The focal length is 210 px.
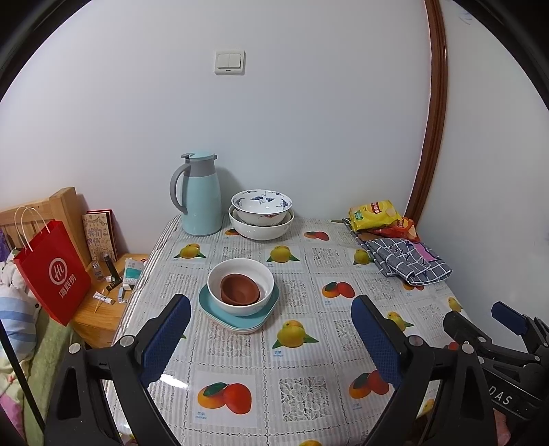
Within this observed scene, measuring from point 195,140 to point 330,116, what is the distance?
0.437 meters

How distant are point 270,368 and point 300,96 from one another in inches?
27.61

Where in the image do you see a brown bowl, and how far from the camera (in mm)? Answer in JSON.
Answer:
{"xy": [239, 290], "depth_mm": 381}

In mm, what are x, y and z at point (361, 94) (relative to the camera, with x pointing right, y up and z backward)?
(304, 487, -540)

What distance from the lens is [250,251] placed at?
56.1cm

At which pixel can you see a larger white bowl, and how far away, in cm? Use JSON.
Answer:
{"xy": [261, 228], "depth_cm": 54.5}

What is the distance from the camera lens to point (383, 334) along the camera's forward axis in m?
0.077

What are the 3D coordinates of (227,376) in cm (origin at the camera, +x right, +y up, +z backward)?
(-7.0, -22.0, -28.1)

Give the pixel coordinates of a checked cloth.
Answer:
(408, 260)

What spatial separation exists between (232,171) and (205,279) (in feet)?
1.208

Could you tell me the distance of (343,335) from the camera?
0.365 metres

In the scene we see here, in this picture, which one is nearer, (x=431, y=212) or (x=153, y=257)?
(x=153, y=257)

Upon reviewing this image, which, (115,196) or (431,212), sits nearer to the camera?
(115,196)

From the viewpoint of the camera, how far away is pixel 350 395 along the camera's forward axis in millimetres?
258

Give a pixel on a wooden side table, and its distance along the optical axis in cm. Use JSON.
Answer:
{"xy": [102, 308], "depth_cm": 49.7}

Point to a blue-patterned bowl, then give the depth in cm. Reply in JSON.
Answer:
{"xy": [261, 204], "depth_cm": 68.5}

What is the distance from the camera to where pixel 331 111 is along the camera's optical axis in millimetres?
573

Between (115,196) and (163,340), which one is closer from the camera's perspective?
(163,340)

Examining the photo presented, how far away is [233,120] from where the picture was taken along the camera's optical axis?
0.564 meters

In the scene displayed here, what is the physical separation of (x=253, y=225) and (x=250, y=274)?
0.651 feet

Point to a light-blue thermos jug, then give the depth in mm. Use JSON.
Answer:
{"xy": [200, 194], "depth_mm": 541}

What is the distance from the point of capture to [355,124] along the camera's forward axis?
60.2 cm

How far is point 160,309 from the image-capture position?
14.57 inches
